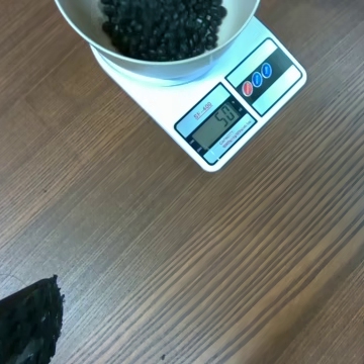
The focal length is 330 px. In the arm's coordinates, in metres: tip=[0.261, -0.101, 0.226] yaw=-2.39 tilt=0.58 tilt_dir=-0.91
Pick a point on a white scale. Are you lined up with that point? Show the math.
White scale: at (241, 105)
Going straight down, the gripper lands at: (205, 244)
Error right in the picture ≈ 0.033 m
Error up in the picture ≈ 0.140 m
Picture right, in the arm's axes = (cos(yaw), sin(yaw)) = (cos(-2.39), sin(-2.39)) = (-0.731, -0.683)
Picture up, in the arm's axes = (-sin(yaw), cos(yaw)) = (0.683, -0.731)
Move = error right × picture right + error up × picture up = 0.033 × (-0.731, -0.683) + 0.140 × (0.683, -0.731) = (0.071, -0.125) m
New position = tip + move = (0.261, -0.101) + (0.071, -0.125) = (0.332, -0.226) m
Distance to move = √(0.071² + (-0.125)²) = 0.144 m
Lined up (within 0.02 m)? 0.144 ≥ 0.02, so no
